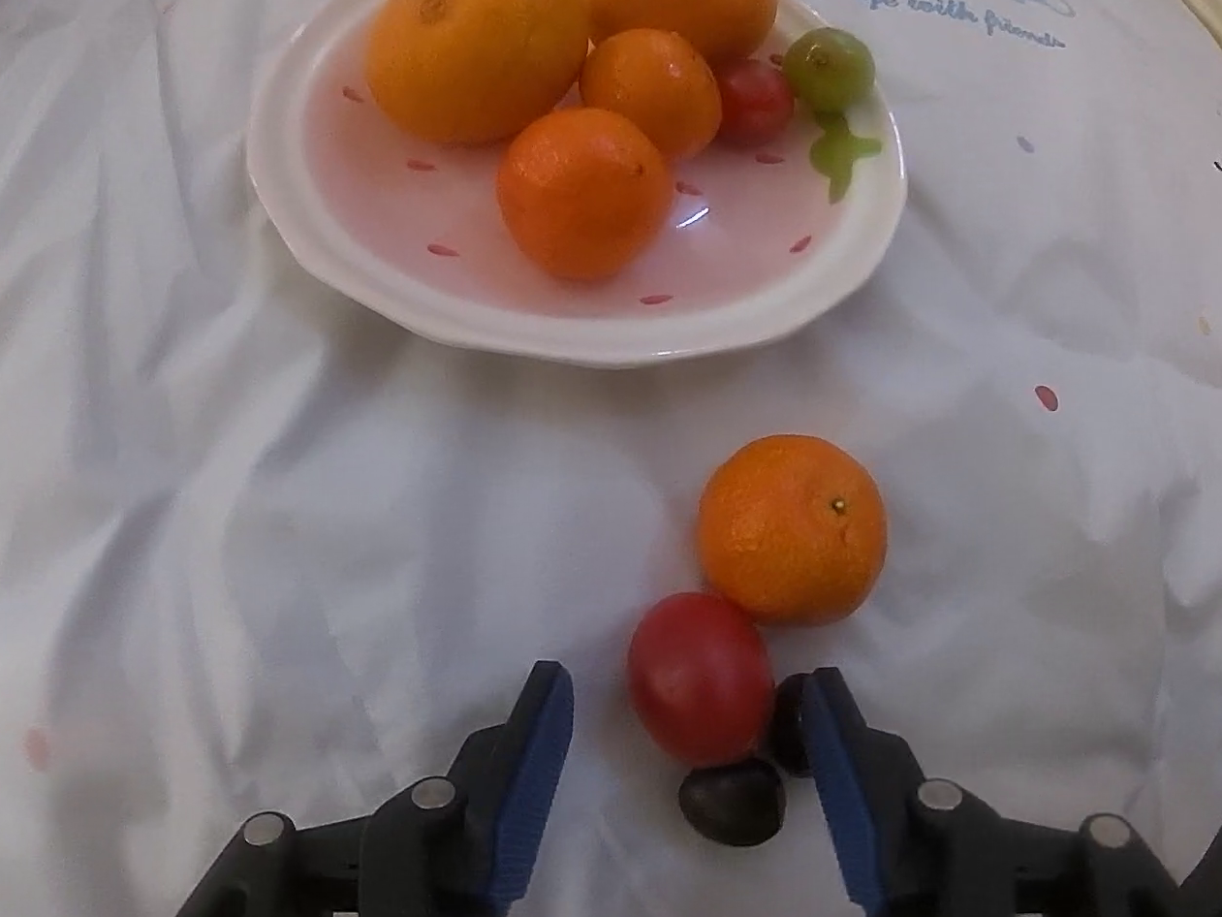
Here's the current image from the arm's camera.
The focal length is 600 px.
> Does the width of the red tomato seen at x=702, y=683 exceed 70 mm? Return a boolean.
False
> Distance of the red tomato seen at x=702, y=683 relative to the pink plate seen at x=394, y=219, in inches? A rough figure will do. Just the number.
5
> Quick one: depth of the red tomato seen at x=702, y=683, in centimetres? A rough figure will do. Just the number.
12
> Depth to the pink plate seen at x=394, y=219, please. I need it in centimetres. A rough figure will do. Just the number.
13
